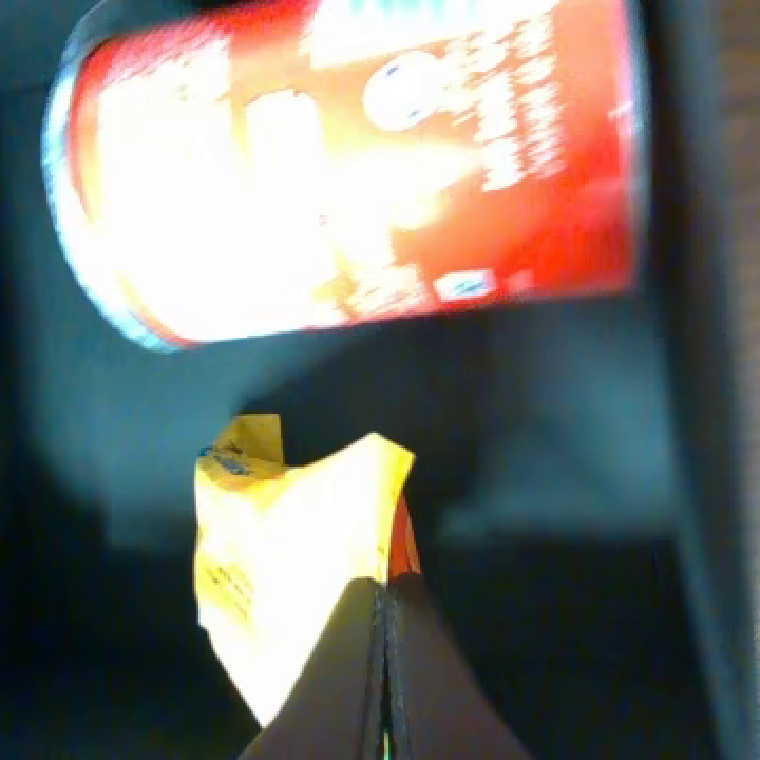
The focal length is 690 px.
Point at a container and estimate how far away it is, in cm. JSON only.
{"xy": [332, 165], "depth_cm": 11.2}
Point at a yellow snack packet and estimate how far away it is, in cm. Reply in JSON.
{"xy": [294, 520], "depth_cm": 12.0}
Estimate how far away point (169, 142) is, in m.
0.118
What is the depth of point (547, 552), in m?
0.173
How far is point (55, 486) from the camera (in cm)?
21.2
